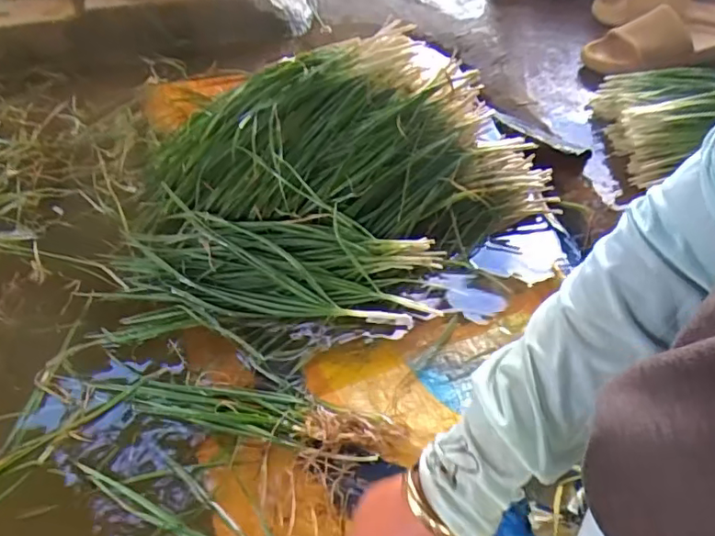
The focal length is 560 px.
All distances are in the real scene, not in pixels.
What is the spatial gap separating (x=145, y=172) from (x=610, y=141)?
676mm

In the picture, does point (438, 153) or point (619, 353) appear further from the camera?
point (438, 153)

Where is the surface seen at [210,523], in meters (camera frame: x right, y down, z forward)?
(-0.121, 0.212, 0.462)

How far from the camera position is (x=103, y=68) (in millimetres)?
1102

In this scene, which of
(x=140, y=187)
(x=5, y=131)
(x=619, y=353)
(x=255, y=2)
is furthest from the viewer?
(x=255, y=2)

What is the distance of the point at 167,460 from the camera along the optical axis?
506 millimetres

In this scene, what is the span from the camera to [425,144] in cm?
69.5

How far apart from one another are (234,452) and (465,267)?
1.098 feet

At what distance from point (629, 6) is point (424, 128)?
0.63 metres

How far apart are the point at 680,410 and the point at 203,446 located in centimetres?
43.6

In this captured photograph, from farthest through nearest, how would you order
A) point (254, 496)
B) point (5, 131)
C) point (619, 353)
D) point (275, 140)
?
point (5, 131) > point (275, 140) > point (254, 496) > point (619, 353)

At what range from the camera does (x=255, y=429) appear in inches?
20.57

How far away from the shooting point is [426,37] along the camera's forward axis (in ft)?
3.60

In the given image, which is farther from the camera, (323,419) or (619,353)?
(323,419)

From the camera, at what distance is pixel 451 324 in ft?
2.08

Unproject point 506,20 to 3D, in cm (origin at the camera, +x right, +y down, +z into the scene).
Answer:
(29.5, -48.9, 110.0)

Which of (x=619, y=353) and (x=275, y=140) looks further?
(x=275, y=140)

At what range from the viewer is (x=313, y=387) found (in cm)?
58.5

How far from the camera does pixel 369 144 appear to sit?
2.197 feet

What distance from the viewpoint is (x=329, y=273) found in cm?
63.5

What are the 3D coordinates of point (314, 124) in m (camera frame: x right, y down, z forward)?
(-0.054, -0.181, 0.701)

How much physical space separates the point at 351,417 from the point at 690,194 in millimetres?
352

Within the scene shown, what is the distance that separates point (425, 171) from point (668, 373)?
51.9 cm
